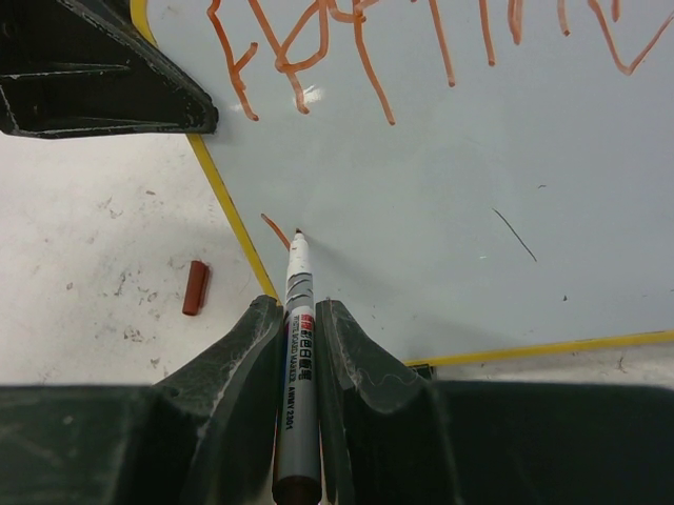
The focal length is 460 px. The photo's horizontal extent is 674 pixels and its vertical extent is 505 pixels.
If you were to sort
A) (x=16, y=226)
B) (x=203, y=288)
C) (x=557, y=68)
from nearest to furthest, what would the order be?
(x=557, y=68), (x=203, y=288), (x=16, y=226)

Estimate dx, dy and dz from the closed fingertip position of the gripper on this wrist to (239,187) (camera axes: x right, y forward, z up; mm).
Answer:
(-31, 53, 47)

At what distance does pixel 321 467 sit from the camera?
0.088 metres

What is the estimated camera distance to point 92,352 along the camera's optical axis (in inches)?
13.83

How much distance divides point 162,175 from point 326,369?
0.381 m

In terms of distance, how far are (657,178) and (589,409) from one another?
180mm

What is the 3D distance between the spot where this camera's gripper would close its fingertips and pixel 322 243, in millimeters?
69

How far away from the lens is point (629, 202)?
0.601ft

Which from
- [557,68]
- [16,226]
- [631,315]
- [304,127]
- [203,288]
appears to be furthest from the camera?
[16,226]

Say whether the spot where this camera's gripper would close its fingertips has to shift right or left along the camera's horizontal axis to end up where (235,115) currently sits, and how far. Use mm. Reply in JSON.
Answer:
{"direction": "left", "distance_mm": 29}

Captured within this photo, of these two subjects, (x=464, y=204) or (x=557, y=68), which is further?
(x=464, y=204)

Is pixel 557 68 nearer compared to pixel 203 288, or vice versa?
pixel 557 68

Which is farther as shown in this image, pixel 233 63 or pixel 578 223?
pixel 578 223

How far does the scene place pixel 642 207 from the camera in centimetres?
18.3

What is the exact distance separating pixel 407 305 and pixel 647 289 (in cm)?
10.3

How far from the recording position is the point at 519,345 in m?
0.234

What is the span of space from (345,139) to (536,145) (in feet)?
0.236

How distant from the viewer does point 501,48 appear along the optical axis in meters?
0.158

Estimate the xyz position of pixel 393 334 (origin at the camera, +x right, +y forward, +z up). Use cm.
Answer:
(2.9, 24.1, -4.3)

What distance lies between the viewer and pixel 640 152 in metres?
0.171

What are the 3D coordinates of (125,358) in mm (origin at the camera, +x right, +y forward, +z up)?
(-161, 338, -81)

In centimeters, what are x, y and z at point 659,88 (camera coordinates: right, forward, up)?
(10.8, 15.9, 5.5)

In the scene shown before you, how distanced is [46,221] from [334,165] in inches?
15.57

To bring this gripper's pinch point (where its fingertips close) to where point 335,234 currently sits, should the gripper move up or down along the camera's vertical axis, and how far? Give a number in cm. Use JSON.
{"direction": "up", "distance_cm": 2.6}

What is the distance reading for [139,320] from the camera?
0.351m

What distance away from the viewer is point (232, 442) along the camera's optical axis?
4.6 centimetres

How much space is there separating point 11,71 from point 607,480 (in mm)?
211
